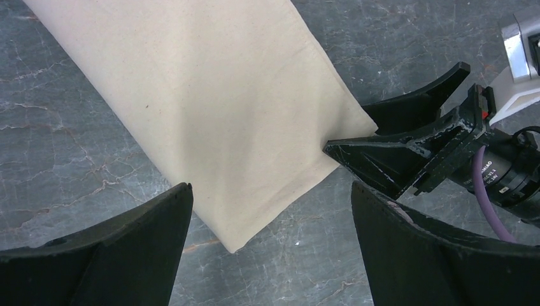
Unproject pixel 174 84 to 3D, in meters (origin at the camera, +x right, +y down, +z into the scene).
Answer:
(-0.084, -0.059, 0.233)

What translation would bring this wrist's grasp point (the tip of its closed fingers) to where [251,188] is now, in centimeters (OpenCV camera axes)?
(-2.0, 1.4, 11.0)

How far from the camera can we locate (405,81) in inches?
13.50

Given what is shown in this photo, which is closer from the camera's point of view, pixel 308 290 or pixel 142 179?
pixel 142 179

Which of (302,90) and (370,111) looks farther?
(370,111)

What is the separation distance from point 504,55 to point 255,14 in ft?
1.175

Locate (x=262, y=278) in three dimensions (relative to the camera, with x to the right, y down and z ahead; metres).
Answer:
(-0.014, 0.140, 0.308)

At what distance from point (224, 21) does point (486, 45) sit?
358 millimetres

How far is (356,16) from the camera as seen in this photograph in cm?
32.4

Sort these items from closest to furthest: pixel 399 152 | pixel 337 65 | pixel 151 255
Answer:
pixel 151 255 < pixel 399 152 < pixel 337 65

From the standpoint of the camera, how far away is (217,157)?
0.814 feet

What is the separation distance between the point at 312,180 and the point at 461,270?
0.701ft

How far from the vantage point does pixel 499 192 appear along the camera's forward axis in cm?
22.1

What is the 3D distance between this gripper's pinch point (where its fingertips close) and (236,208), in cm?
11.6

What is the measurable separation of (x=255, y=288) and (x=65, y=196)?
0.215m

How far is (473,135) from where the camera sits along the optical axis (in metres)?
0.184

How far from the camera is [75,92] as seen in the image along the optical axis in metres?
0.261

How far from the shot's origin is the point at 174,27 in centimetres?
22.9

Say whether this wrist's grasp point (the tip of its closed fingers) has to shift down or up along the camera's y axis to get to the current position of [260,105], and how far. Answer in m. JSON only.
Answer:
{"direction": "up", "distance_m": 0.063}

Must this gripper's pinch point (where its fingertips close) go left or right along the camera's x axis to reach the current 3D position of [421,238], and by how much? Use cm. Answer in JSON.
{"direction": "right", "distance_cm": 4.4}

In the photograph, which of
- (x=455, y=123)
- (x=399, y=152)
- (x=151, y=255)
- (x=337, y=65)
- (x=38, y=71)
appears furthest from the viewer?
(x=337, y=65)

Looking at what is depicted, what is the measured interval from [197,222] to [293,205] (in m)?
0.107

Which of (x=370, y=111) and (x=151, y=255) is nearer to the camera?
(x=151, y=255)

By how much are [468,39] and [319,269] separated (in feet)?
1.173

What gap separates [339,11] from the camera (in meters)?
0.318

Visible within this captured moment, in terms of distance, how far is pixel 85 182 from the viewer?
0.265 metres

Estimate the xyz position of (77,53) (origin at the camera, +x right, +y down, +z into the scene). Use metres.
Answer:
(-0.166, -0.085, 0.230)
